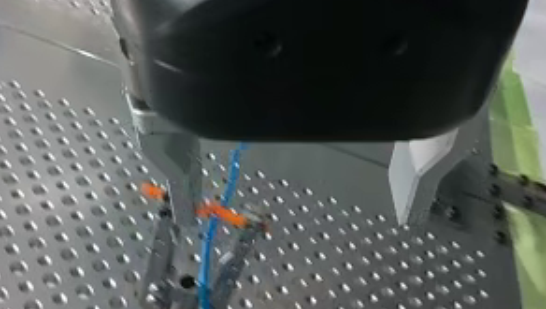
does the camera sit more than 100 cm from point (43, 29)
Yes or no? no
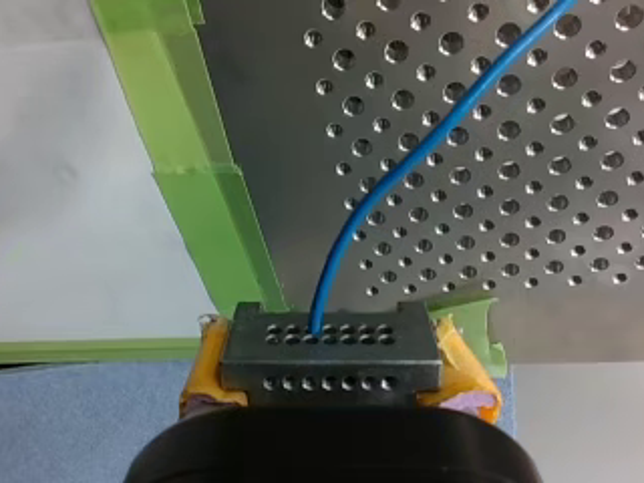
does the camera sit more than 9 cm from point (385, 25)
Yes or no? yes
